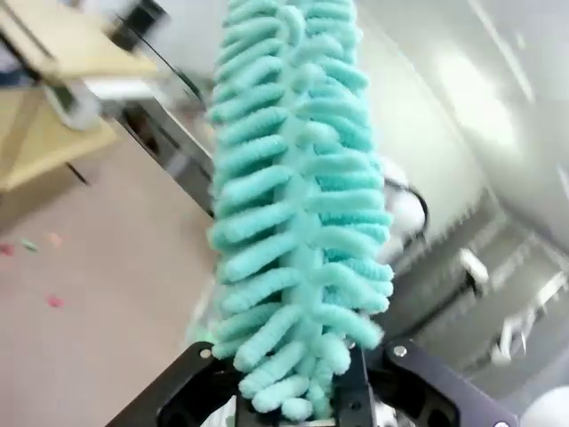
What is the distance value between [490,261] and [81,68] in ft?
11.20

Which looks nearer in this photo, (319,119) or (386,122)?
(319,119)

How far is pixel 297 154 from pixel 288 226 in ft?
0.08

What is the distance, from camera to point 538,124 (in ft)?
5.91

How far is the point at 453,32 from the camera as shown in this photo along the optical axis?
1944 mm

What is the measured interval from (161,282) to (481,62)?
2563mm

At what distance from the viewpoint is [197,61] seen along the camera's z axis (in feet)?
8.21

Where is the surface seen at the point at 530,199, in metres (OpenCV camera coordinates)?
(2.529, -0.191, 2.630)

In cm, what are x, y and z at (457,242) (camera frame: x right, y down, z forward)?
(196.5, 27.4, 329.9)

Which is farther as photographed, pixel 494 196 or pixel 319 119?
pixel 494 196

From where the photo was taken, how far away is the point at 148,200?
870 millimetres

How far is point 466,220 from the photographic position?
3.45m

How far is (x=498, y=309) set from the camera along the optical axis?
2324 millimetres

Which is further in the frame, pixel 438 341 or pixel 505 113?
pixel 438 341

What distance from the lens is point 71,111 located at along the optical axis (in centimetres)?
48.5

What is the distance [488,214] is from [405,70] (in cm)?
189.5

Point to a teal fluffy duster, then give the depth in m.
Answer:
(298,205), 0.100 m

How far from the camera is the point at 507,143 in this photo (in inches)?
96.02
